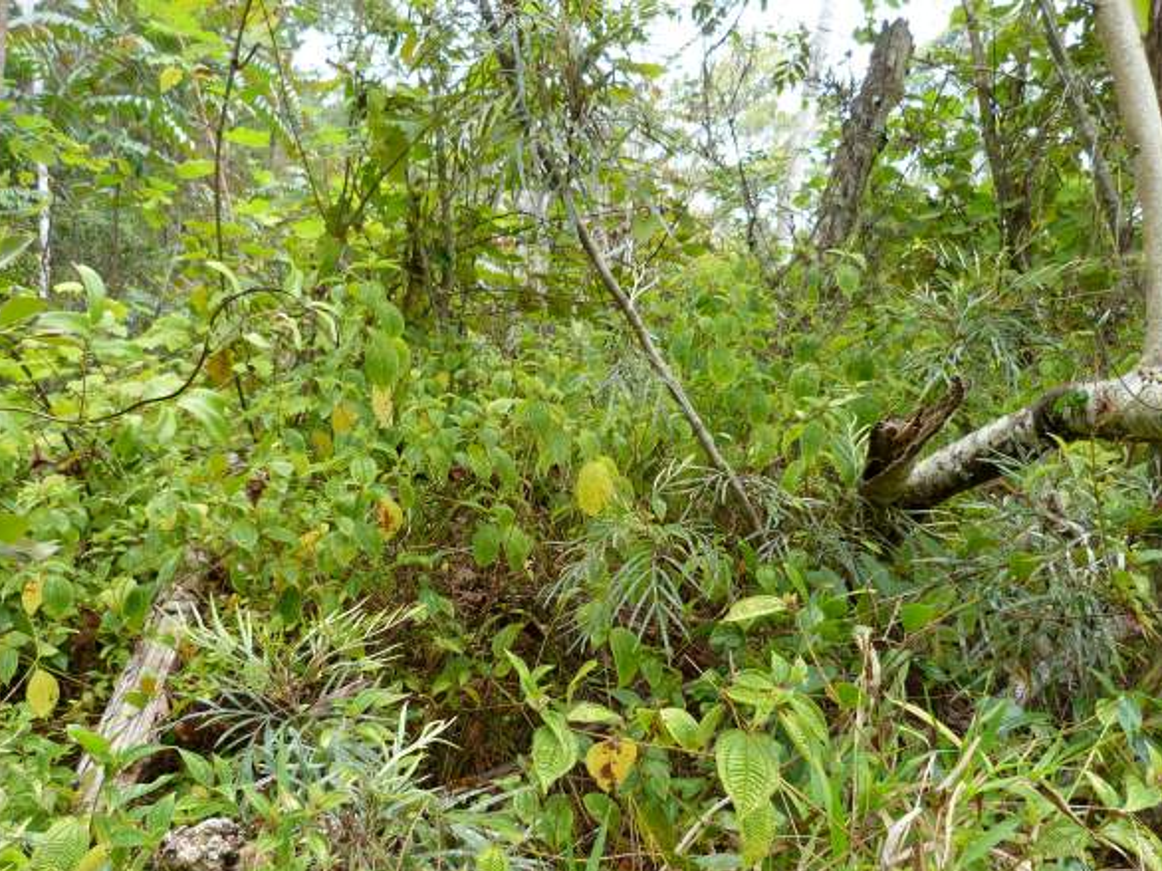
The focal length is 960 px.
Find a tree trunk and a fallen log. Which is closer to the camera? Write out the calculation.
Tree trunk: at (863, 137), depth ≈ 401.4 cm
Fallen log: at (145, 681), depth ≈ 215.4 cm
Compare the depths: 215.4 < 401.4
Closer: fallen log
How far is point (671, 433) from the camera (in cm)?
260.9
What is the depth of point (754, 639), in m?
2.282
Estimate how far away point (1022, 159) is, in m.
3.811
